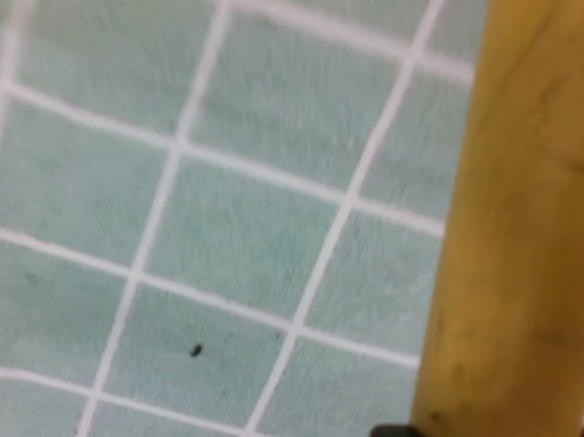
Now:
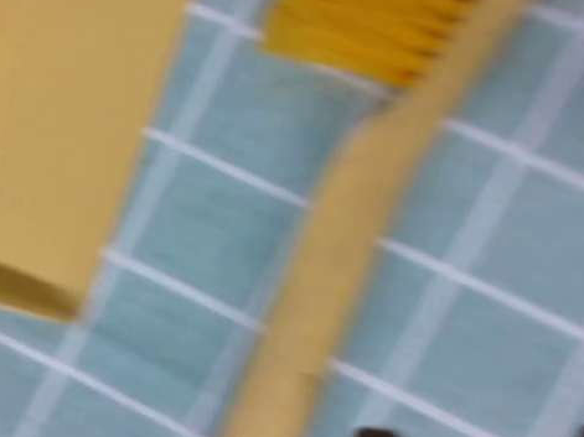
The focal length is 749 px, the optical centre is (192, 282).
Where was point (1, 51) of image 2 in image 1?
out of view
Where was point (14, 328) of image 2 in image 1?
out of view
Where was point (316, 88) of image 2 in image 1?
out of view
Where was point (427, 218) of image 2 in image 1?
out of view
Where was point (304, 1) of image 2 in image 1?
out of view
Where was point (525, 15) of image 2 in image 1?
out of view
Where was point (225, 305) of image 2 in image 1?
out of view
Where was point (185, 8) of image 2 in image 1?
out of view
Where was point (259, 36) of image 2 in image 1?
out of view
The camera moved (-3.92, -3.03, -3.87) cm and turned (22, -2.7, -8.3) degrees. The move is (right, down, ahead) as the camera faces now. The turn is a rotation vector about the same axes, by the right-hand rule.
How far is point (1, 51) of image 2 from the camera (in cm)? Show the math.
Same point in image 1: out of view, so can't triangulate
Depth by eye ≈ 24.7 cm
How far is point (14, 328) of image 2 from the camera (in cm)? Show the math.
Same point in image 1: out of view, so can't triangulate
Depth by eye ≈ 24.8 cm
